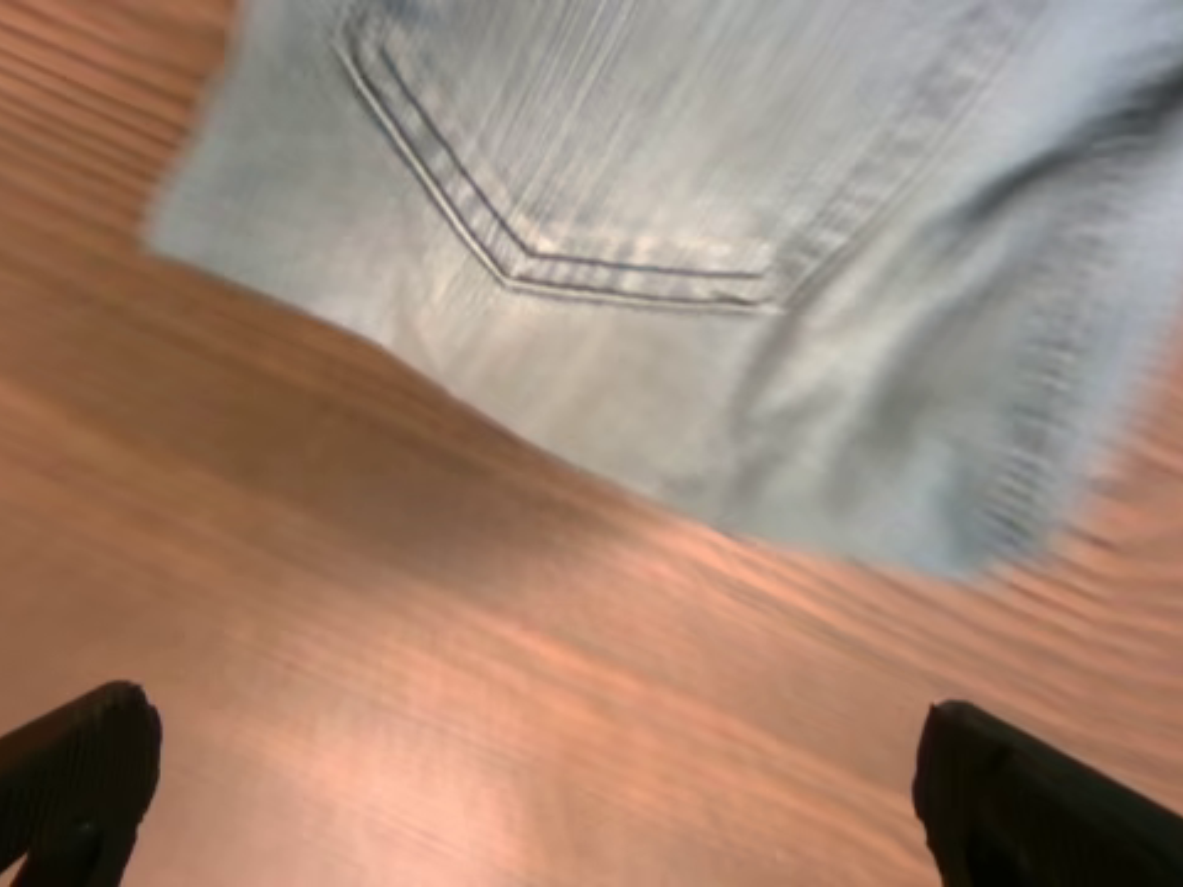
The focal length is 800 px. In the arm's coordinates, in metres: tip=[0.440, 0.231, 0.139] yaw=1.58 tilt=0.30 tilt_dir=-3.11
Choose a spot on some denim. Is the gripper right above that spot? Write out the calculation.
Denim: at (789, 245)
Going straight down, the gripper lands at: (541, 487)
Offset right in the image ≈ 0.056 m
Offset up in the image ≈ 0.065 m
Image right, in the arm's axes = (cos(yaw), sin(yaw)) = (cos(1.58), sin(1.58)) = (-0.009, 1.000)
Image up, in the arm's axes = (-sin(yaw), cos(yaw)) = (-1.000, -0.009)
Move = offset right · image right + offset up · image up = 0.056 · (-0.009, 1.000) + 0.065 · (-1.000, -0.009) = (-0.066, 0.055) m
Target = tip + move = (0.440, 0.231) + (-0.066, 0.055) = (0.374, 0.286) m
Length of the move = √((-0.066)² + 0.055²) = 0.086 m
Lined up (within 0.02 m)? 0.086 ≥ 0.02, so no
